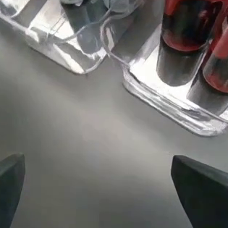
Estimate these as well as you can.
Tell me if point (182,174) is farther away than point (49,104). no
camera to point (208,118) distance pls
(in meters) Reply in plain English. In camera coordinates, point (208,118) has a depth of 0.311 m.
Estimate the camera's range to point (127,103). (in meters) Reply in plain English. The distance from the camera to point (127,103) is 0.328 m.
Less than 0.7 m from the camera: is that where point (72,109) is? yes
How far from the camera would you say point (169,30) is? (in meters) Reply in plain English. The camera sees point (169,30) at a depth of 0.305 m.
